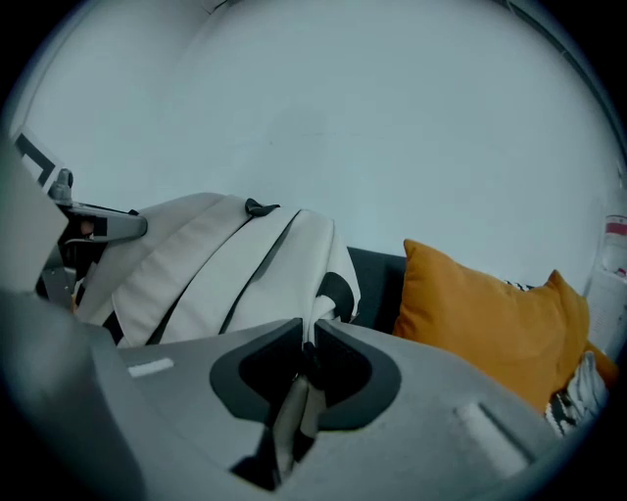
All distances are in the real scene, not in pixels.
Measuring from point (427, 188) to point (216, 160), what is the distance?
0.684 meters

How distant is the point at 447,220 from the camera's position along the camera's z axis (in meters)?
0.297

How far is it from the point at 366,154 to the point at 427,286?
326 mm

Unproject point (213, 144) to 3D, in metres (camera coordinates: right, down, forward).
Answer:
(-0.380, -0.399, 0.439)

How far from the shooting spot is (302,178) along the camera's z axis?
38.2 centimetres

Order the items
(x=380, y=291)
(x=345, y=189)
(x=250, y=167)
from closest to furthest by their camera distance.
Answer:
(x=380, y=291), (x=345, y=189), (x=250, y=167)

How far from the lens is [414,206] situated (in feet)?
1.040

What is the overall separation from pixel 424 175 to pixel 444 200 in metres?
0.080

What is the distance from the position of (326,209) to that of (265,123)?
34.6cm

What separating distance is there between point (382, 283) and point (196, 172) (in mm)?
766

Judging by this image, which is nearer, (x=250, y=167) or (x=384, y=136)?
(x=384, y=136)

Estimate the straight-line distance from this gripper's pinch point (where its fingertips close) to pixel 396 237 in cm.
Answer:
33.6

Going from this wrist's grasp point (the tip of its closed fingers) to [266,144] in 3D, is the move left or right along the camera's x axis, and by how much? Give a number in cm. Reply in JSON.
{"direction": "left", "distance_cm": 12.9}

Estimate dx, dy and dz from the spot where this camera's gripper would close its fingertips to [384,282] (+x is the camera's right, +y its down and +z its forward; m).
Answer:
(0.165, 0.023, 0.191)

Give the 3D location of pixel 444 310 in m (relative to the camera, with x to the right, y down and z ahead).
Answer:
(0.182, 0.087, 0.154)

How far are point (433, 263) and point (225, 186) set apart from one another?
607 millimetres

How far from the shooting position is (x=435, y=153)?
269 mm

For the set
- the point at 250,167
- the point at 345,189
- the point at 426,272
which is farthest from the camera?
the point at 250,167

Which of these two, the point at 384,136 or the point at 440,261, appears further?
the point at 384,136

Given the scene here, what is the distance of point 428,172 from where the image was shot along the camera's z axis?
0.944ft

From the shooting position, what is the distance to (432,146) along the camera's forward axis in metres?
0.267

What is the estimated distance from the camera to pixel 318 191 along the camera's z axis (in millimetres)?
377

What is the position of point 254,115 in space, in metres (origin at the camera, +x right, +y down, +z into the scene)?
(-0.191, -0.438, 0.376)

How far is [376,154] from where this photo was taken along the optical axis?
316 millimetres

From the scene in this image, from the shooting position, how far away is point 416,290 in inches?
7.46

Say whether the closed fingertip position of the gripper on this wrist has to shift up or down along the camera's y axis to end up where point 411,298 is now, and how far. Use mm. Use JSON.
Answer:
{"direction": "down", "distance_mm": 25}
